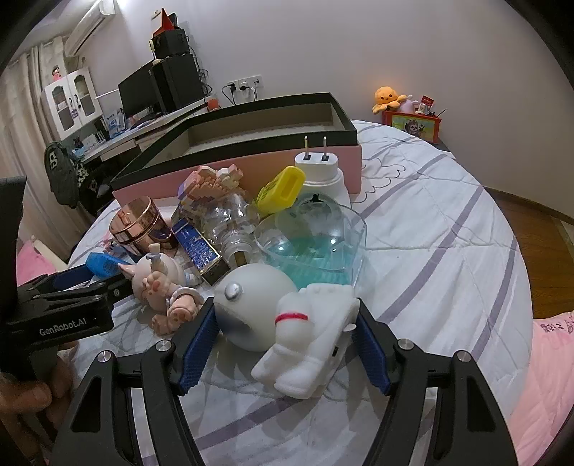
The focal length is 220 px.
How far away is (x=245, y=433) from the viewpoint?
76 mm

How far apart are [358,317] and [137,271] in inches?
5.17

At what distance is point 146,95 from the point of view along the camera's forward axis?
1130 mm

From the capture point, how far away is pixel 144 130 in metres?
0.960

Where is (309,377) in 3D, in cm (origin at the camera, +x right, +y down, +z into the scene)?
(1.0, 4.6, 6.8)

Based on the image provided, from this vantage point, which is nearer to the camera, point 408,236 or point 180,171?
point 408,236

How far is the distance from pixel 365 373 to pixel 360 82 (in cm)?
140.7

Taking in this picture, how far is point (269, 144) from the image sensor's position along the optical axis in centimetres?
16.7

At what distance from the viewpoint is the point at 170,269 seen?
123 mm

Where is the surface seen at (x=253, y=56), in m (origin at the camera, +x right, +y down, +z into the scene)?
(-0.177, -1.171, 0.987)

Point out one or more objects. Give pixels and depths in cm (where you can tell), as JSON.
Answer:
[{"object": "pig doll", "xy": [161, 284], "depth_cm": 11.1}, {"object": "blue card pack", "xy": [198, 247], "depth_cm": 15.6}, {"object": "glass bottle", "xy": [229, 223]}, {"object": "white plug adapter", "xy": [318, 167], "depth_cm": 13.6}]

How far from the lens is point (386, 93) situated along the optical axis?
2.800 ft

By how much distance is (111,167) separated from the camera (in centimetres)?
138.4

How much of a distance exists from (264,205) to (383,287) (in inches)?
3.60

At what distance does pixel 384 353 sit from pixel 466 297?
3.28 inches

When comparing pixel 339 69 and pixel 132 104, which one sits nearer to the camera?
pixel 339 69

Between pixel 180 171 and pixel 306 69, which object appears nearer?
pixel 180 171

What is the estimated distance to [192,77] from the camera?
1032 millimetres
